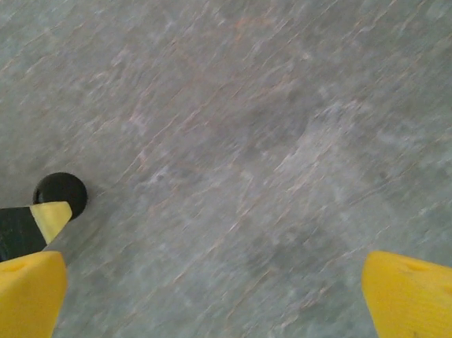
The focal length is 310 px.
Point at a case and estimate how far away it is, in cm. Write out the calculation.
Pixel: (61, 192)
Edge pixels: (38, 183), (86, 202)
Apparent span = √((86 − 38)² + (202 − 183)²) = 52 px
Actual span ≈ 4.9 cm
Depth = focal length × actual span / apparent span = 310 × 4.9 / 52 = 29.2 cm
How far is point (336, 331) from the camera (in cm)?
23.8
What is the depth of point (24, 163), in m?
0.368
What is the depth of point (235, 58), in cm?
32.1
